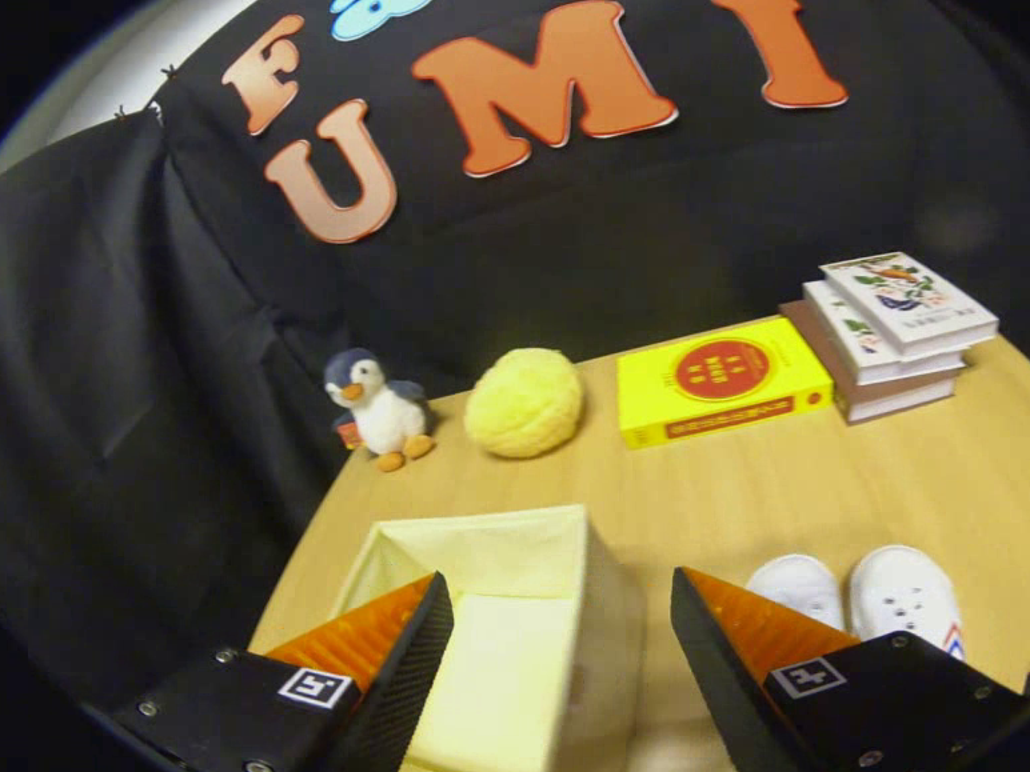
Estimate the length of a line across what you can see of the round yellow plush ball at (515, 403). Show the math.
Real size: about 15.0 cm
Edge pixels: (467, 403), (582, 403)
Apparent size = 582 - 467 = 115 px
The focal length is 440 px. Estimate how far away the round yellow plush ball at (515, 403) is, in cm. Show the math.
Distance from the camera = focal length * real size / apparent size = 440 * 15.0 / 115 = 57.4 cm
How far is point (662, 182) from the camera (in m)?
0.629
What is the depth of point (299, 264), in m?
0.852
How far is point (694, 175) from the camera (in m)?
0.610
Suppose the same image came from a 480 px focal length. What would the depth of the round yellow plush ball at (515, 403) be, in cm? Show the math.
Distance from the camera = focal length * real size / apparent size = 480 * 15.0 / 115 = 62.6 cm
